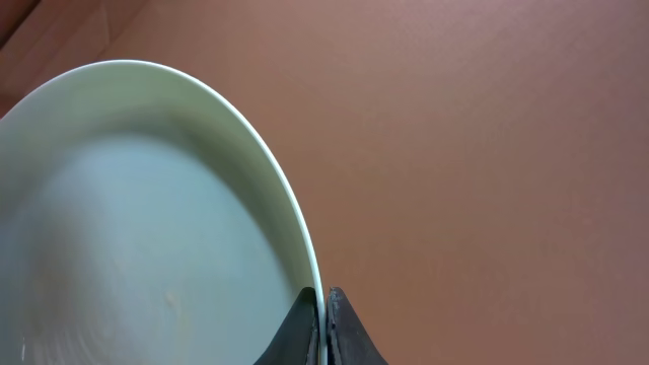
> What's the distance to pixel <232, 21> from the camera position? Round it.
About 53 cm.
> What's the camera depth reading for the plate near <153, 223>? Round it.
About 13 cm.
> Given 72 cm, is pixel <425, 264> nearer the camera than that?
yes
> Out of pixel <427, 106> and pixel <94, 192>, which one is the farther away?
The more distant is pixel <427, 106>.
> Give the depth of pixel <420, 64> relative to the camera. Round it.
Roughly 45 cm from the viewpoint.
